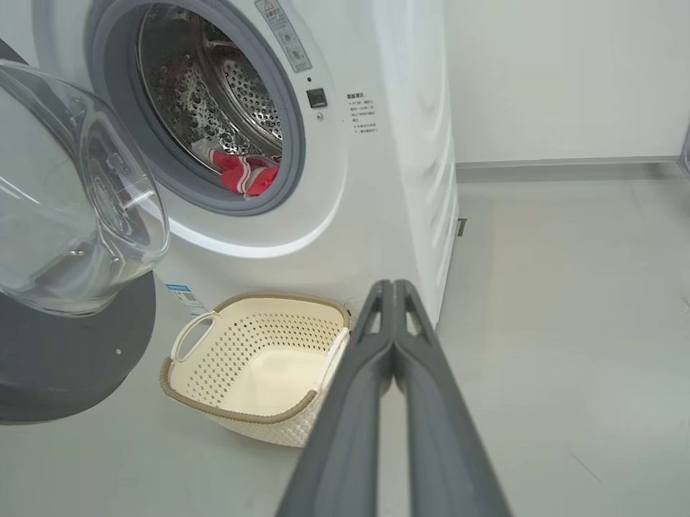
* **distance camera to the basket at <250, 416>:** 521 millimeters
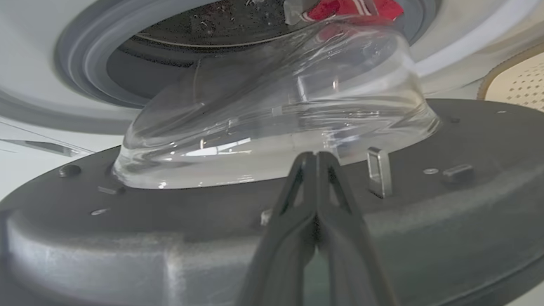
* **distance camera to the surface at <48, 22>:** 201 millimeters
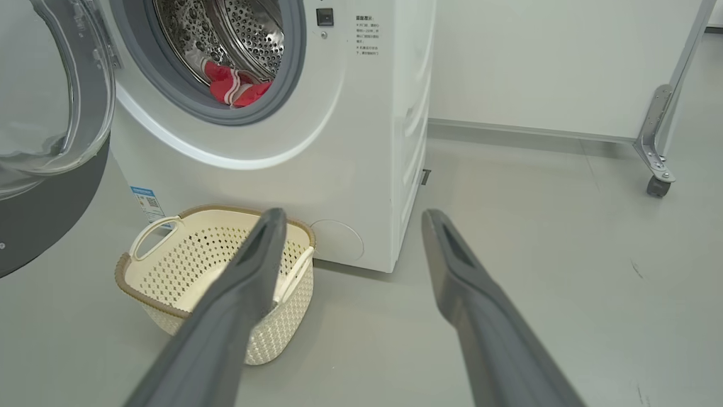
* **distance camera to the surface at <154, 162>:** 662 millimeters
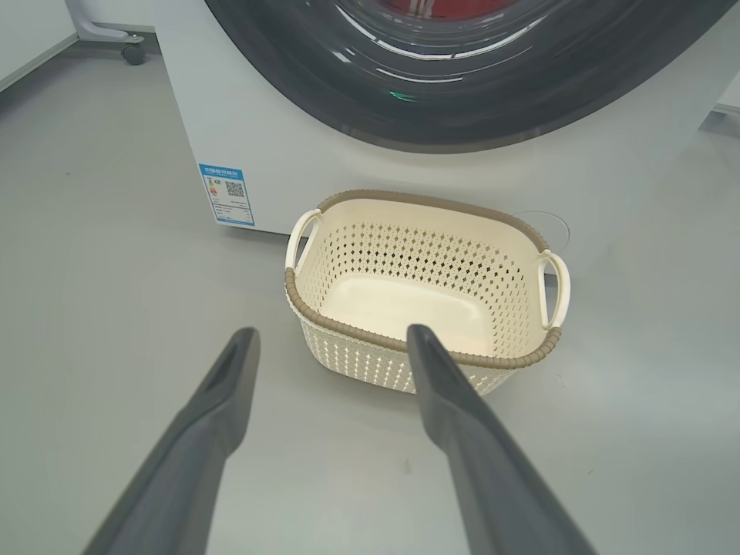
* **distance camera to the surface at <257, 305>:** 536 millimeters
